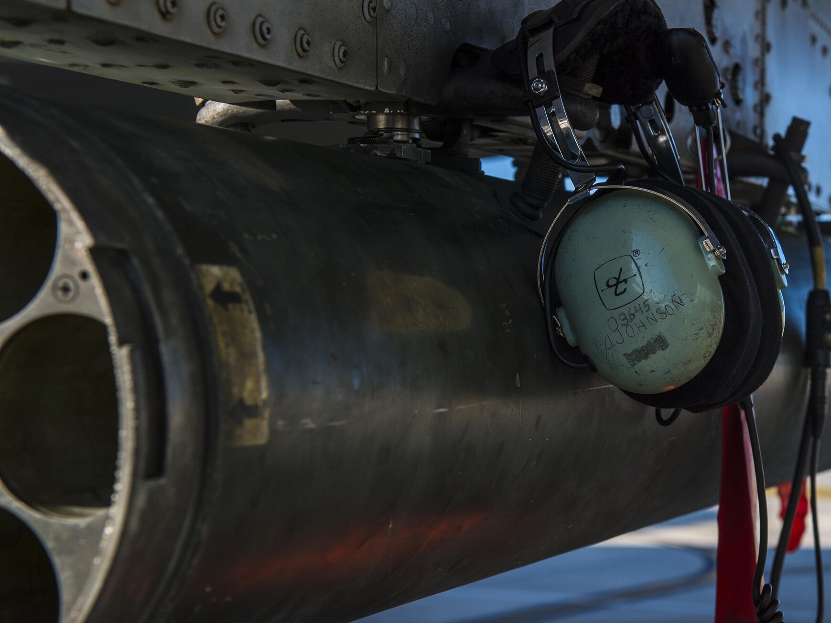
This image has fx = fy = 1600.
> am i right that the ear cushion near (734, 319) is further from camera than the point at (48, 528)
yes
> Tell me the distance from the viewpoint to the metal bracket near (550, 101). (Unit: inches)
That's 31.5 inches.
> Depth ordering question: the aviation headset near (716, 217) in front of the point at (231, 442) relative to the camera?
no
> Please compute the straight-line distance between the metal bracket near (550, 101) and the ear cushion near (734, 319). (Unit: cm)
approx 14.2 centimeters
